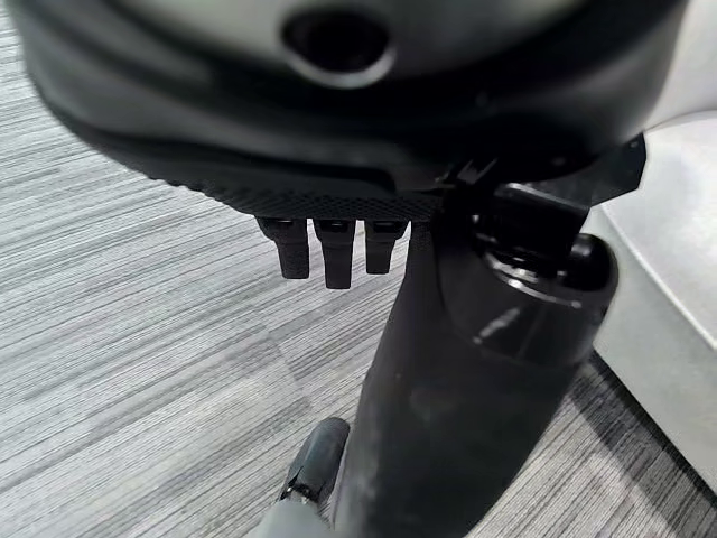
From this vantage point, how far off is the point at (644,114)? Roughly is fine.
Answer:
7 cm
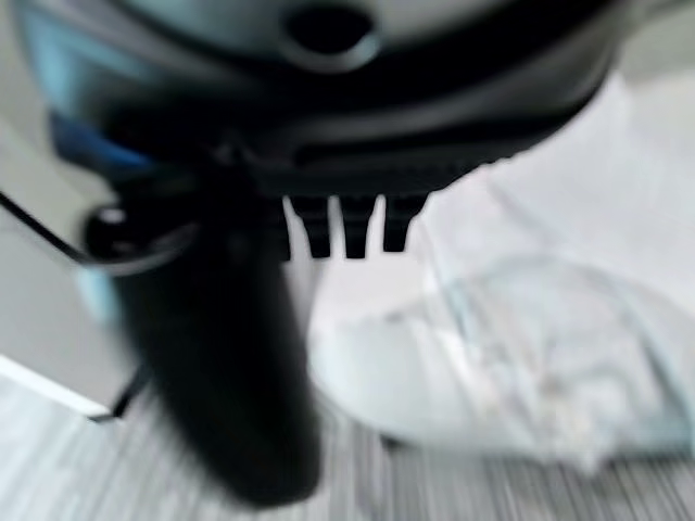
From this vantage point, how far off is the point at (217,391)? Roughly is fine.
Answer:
7 cm
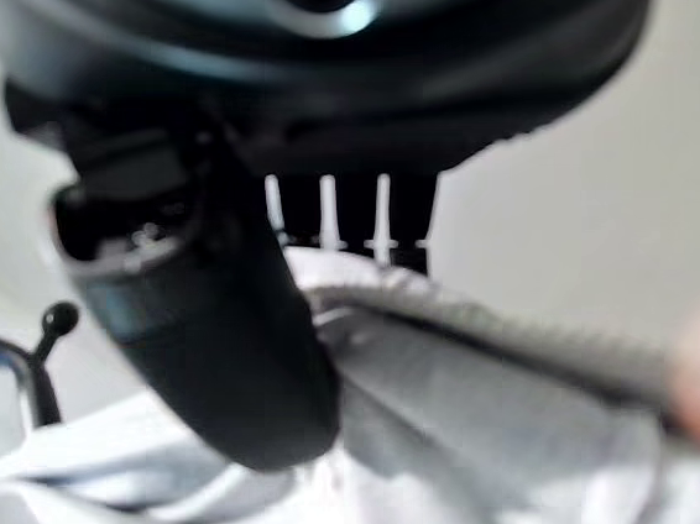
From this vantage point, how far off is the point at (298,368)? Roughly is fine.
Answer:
8 cm
